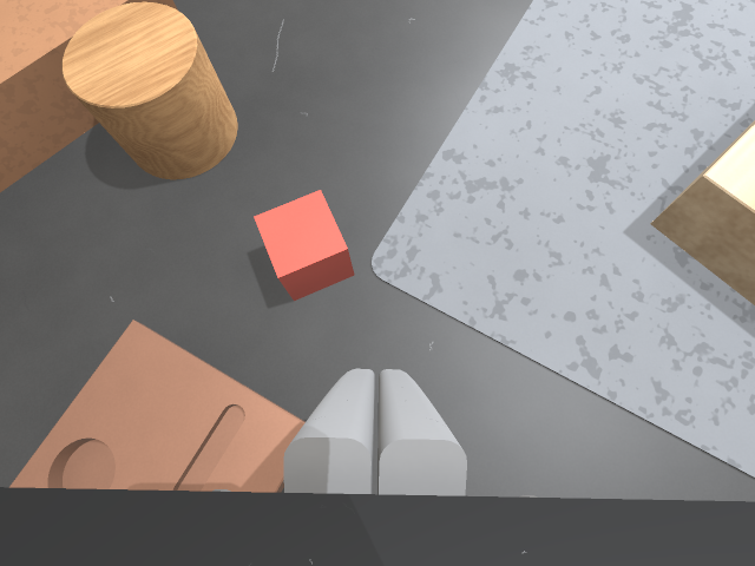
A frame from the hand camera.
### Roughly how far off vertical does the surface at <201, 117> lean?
around 0°

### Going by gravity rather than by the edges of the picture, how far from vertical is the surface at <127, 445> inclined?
around 90°

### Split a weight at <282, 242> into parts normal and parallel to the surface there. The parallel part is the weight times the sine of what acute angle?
around 0°

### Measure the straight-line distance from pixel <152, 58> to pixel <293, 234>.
around 8 centimeters

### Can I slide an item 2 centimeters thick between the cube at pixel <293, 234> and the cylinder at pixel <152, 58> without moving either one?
yes

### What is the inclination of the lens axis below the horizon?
around 70°

